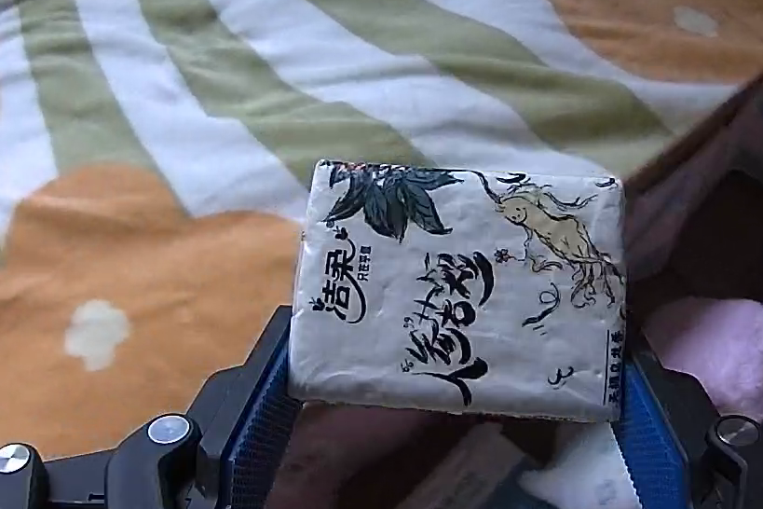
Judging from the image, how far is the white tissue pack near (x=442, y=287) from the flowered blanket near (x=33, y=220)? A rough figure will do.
about 37 centimetres
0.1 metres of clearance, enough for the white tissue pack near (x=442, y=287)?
yes
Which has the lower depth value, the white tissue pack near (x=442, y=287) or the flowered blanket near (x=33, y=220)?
the white tissue pack
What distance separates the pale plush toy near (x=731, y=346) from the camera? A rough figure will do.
about 20 centimetres
